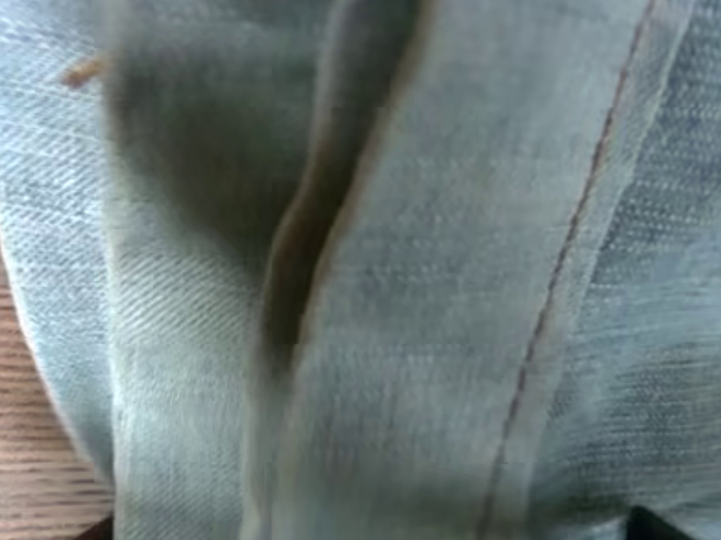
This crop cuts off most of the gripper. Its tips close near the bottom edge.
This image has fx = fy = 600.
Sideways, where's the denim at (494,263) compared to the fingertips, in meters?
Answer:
Right 0.017 m
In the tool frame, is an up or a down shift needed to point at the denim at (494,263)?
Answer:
Up
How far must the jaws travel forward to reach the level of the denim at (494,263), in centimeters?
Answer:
1.7 cm
